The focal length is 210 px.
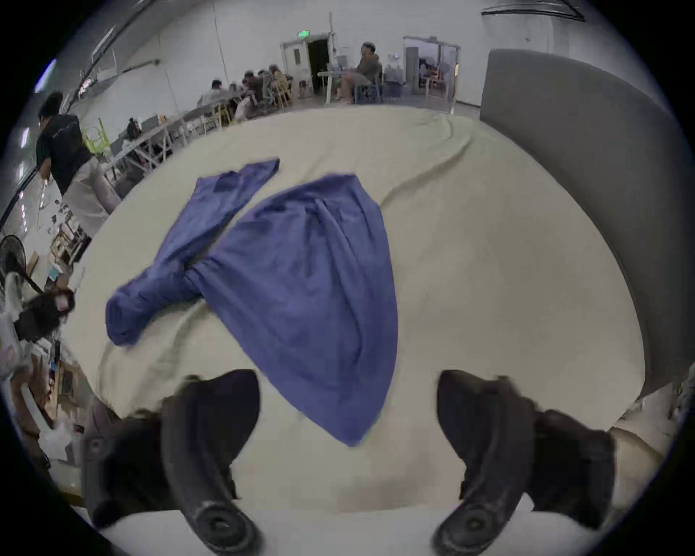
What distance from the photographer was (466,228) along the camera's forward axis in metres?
0.27

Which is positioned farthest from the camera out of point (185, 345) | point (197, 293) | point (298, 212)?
point (298, 212)

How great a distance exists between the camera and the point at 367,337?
0.18 m

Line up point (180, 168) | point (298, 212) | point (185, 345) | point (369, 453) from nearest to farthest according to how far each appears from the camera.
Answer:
1. point (369, 453)
2. point (185, 345)
3. point (298, 212)
4. point (180, 168)

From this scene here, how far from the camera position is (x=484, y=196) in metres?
0.32

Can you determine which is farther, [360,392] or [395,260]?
[395,260]

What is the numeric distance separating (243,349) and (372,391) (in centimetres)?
13.2

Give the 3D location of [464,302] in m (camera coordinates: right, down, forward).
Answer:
(0.129, 0.027, 0.204)

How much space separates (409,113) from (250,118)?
4449mm

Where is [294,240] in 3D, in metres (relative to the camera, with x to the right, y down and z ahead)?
(-0.067, -0.047, 0.251)

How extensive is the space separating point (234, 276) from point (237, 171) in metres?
0.38

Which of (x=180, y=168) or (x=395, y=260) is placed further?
(x=180, y=168)

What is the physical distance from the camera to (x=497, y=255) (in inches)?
9.36

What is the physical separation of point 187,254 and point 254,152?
0.44m

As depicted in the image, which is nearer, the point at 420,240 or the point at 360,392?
the point at 360,392

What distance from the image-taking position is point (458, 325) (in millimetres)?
189

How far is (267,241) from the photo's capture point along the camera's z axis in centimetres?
25.3

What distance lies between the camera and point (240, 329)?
0.20 meters

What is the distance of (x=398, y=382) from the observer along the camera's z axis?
0.16 m

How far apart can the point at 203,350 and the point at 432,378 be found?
238 mm

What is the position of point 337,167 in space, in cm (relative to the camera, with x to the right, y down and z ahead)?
(-2.1, -23.0, 38.9)

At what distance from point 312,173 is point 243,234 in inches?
8.39

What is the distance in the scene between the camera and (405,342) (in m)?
0.18
